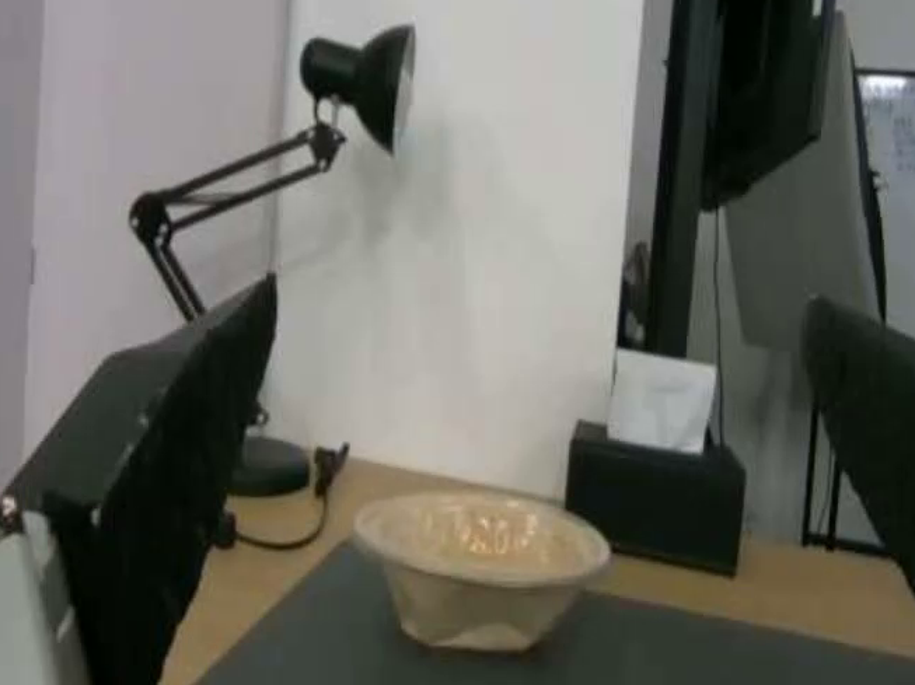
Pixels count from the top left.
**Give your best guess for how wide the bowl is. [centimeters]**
16.9 centimeters

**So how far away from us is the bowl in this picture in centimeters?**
50.4 centimeters

